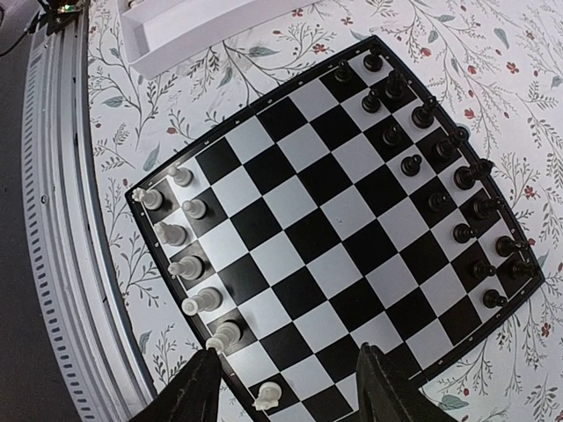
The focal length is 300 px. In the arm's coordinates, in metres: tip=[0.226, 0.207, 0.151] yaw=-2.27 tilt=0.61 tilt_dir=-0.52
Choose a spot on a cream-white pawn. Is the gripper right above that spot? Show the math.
Cream-white pawn: pixel (268, 397)
Going straight down, the gripper lands at: (306, 304)
Offset right in the picture ≈ -0.029 m
Offset up in the picture ≈ -0.076 m
Picture right, in the arm's axes = (cos(yaw), sin(yaw)) = (cos(-2.27), sin(-2.27)) = (-0.644, -0.765)
Picture up, in the arm's axes = (-sin(yaw), cos(yaw)) = (0.765, -0.644)
Move = offset right * picture right + offset up * picture up = -0.029 * (-0.644, -0.765) + (-0.076) * (0.765, -0.644) = (-0.039, 0.071) m
Target = tip + move = (0.226, 0.207) + (-0.039, 0.071) = (0.187, 0.278) m
Length of the move = sqrt((-0.039)^2 + 0.071^2) = 0.081 m
Lined up (within 0.02 m)? 0.081 >= 0.02, so no
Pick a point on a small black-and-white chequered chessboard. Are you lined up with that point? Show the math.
Small black-and-white chequered chessboard: pixel (325, 250)
Going straight down, the gripper lands at: (306, 304)
Offset right in the picture ≈ 0.016 m
Offset up in the picture ≈ 0.041 m
Picture right, in the arm's axes = (cos(yaw), sin(yaw)) = (cos(-2.27), sin(-2.27)) = (-0.644, -0.765)
Picture up, in the arm's axes = (-sin(yaw), cos(yaw)) = (0.765, -0.644)
Move = offset right * picture right + offset up * picture up = 0.016 * (-0.644, -0.765) + 0.041 * (0.765, -0.644) = (0.021, -0.039) m
Target = tip + move = (0.226, 0.207) + (0.021, -0.039) = (0.247, 0.168) m
Length of the move = sqrt(0.021^2 + (-0.039)^2) = 0.044 m
Lined up (within 0.02 m)? 0.044 >= 0.02, so no
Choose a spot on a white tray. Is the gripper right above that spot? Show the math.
White tray: pixel (164, 31)
Going straight down, the gripper lands at: (306, 304)
Offset right in the picture ≈ -0.155 m
Offset up in the picture ≈ 0.296 m
Picture right, in the arm's axes = (cos(yaw), sin(yaw)) = (cos(-2.27), sin(-2.27)) = (-0.644, -0.765)
Picture up, in the arm's axes = (-sin(yaw), cos(yaw)) = (0.765, -0.644)
Move = offset right * picture right + offset up * picture up = -0.155 * (-0.644, -0.765) + 0.296 * (0.765, -0.644) = (0.326, -0.072) m
Target = tip + move = (0.226, 0.207) + (0.326, -0.072) = (0.552, 0.135) m
Length of the move = sqrt(0.326^2 + (-0.072)^2) = 0.334 m
Lined up (within 0.02 m)? 0.334 >= 0.02, so no
